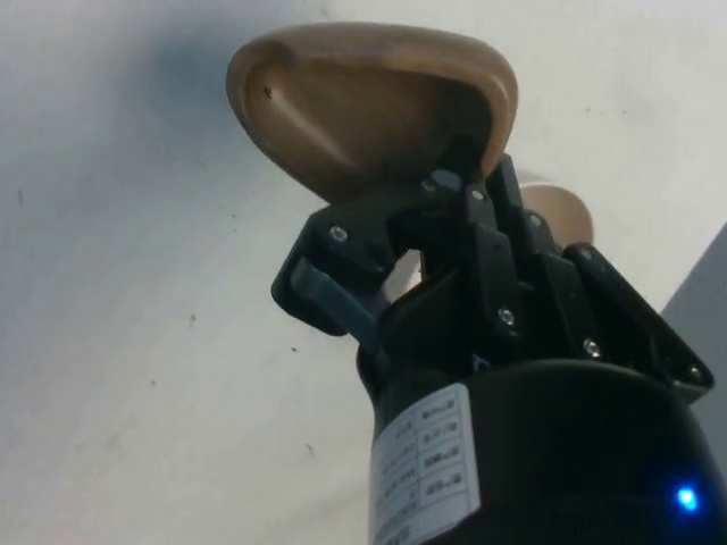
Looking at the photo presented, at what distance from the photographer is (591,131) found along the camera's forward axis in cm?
40.1

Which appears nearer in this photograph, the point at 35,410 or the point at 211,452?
the point at 35,410

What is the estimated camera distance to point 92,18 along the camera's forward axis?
257mm

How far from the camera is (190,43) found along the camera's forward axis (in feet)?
0.91

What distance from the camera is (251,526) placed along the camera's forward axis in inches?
19.12

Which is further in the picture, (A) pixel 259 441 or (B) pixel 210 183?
(A) pixel 259 441

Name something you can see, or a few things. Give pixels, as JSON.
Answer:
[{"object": "cup", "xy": [369, 108]}]

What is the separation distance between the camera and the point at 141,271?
1.079 ft

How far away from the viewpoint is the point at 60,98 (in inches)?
10.57

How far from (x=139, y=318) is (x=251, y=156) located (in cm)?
9.9

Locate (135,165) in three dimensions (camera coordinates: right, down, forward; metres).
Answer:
(-0.098, -0.051, 0.297)

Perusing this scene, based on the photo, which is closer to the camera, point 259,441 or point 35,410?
point 35,410

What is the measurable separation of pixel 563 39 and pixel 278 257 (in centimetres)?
18.3

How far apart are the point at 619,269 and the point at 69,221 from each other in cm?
36.4

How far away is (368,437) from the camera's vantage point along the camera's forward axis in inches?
19.17

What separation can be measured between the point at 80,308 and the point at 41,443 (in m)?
0.09

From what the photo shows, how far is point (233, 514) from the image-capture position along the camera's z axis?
46.9cm

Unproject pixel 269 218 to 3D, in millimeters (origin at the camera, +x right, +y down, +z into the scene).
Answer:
(-48, -33, 343)
